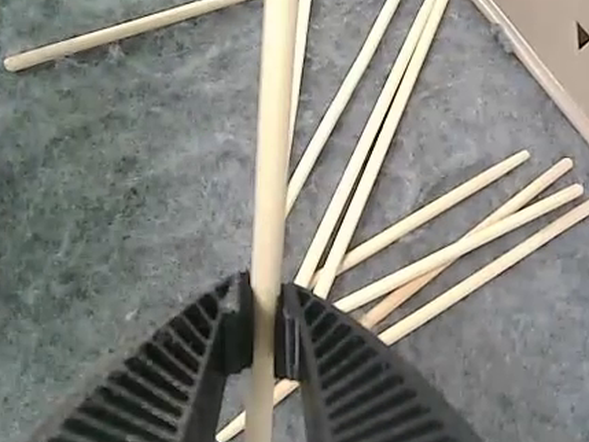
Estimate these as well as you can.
**Report the depth value at the grey carpet located at (131, 185).
(1) 24.9 cm
(2) 46.6 cm
(3) 7.1 cm
(4) 13.3 cm**
1

**Please tell me the depth of pixel (70, 13) as seen from the camera.
(1) 47.4 cm
(2) 26.7 cm
(3) 149.5 cm
(4) 84.2 cm**
2

**Can you estimate how far the grey carpet located at (131, 185) is from pixel (507, 142)?
(1) 9.3 cm
(2) 16.7 cm
(3) 29.8 cm
(4) 53.3 cm**
2

**Check: pixel (507, 142) nearer than 60 cm to camera?
(1) Yes
(2) No**
1

**Checking: how far is pixel (70, 13) from pixel (44, 198)?
(1) 8.4 cm
(2) 5.3 cm**
1

**depth of pixel (176, 40)
(1) 27.0 cm
(2) 12.6 cm**
1

